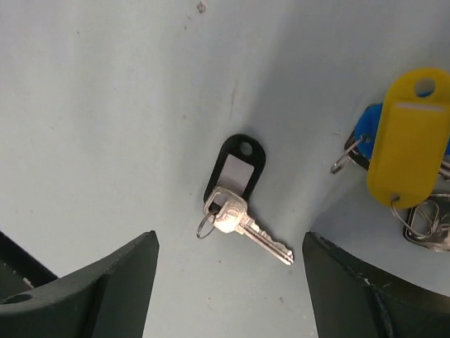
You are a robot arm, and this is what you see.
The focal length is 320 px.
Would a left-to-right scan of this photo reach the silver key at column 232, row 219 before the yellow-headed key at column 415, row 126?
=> Yes
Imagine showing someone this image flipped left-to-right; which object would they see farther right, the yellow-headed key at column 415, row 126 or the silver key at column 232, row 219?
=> The silver key
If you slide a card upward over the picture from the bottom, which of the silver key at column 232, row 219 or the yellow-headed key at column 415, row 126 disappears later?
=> The yellow-headed key
